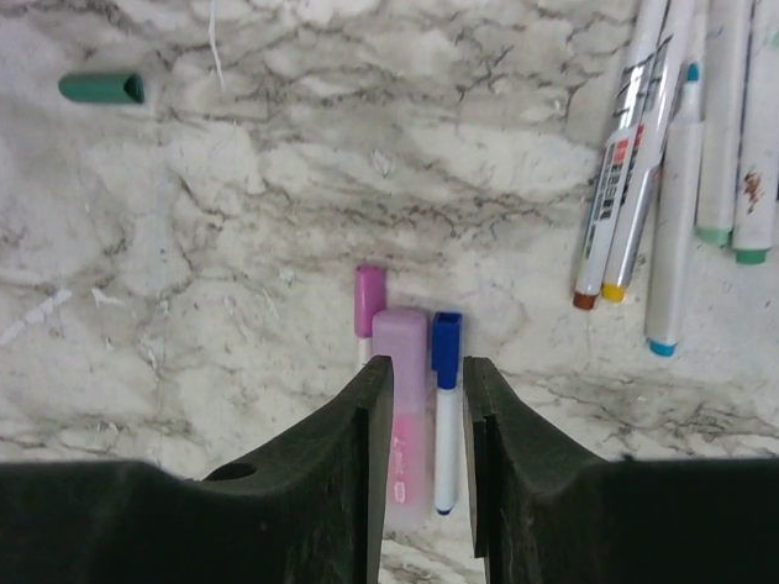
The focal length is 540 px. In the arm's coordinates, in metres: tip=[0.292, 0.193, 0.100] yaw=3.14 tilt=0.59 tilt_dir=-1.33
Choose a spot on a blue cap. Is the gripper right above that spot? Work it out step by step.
Blue cap: pixel (448, 320)
Spot straight below the gripper: (467, 281)
Error right in the image ≈ -0.007 m
Error up in the image ≈ -0.016 m
Image right, in the arm's axes = (cos(yaw), sin(yaw)) = (cos(3.14), sin(3.14)) = (-1.000, 0.002)
Image up, in the arm's axes = (-sin(yaw), cos(yaw)) = (-0.002, -1.000)
Move = error right · image right + error up · image up = -0.007 · (-1.000, 0.002) + (-0.016) · (-0.002, -1.000) = (0.007, 0.016) m
Goal = tip + move = (0.292, 0.193) + (0.007, 0.016) = (0.299, 0.209) m
Distance to move = √(0.007² + 0.016²) = 0.017 m
Lined up (within 0.02 m)? 0.017 < 0.02, so yes
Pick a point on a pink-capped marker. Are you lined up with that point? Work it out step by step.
Pink-capped marker: pixel (368, 272)
Spot straight below the gripper: (467, 281)
Error right in the image ≈ -0.041 m
Error up in the image ≈ 0.004 m
Image right, in the arm's axes = (cos(yaw), sin(yaw)) = (cos(3.14), sin(3.14)) = (-1.000, 0.002)
Image up, in the arm's axes = (-sin(yaw), cos(yaw)) = (-0.002, -1.000)
Move = error right · image right + error up · image up = -0.041 · (-1.000, 0.002) + 0.004 · (-0.002, -1.000) = (0.041, -0.004) m
Goal = tip + move = (0.292, 0.193) + (0.041, -0.004) = (0.333, 0.189) m
Distance to move = √(0.041² + (-0.004)²) = 0.041 m
Lined up (within 0.02 m)? 0.041 ≥ 0.02, so no
